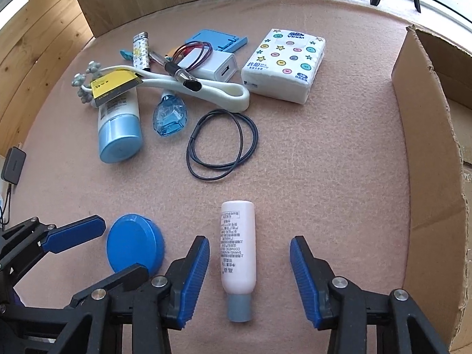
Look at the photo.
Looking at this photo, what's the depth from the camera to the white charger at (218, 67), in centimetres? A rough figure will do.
16 centimetres.
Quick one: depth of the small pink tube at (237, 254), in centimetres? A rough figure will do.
12 centimetres.
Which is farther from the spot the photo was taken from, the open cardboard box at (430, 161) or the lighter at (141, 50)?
The lighter.
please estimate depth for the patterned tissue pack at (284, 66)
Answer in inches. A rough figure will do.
6 inches.
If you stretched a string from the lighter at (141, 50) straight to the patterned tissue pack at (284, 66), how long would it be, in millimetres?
197 millimetres.
